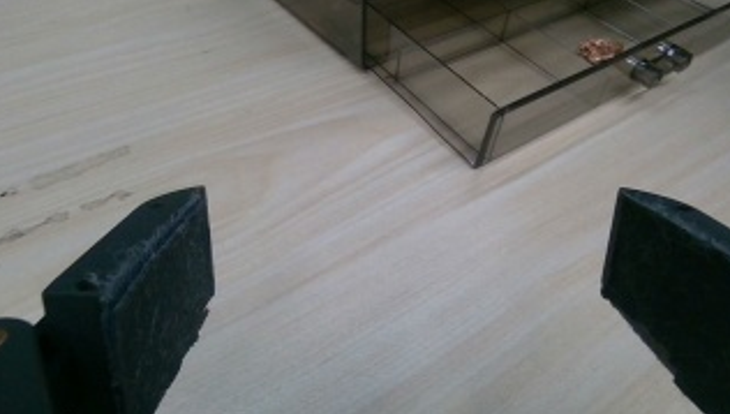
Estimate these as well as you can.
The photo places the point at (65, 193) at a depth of 19.8cm.
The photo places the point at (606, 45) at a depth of 27.6cm.
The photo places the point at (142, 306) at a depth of 7.0cm.
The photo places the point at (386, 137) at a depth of 22.4cm.
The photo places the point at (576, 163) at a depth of 21.8cm.
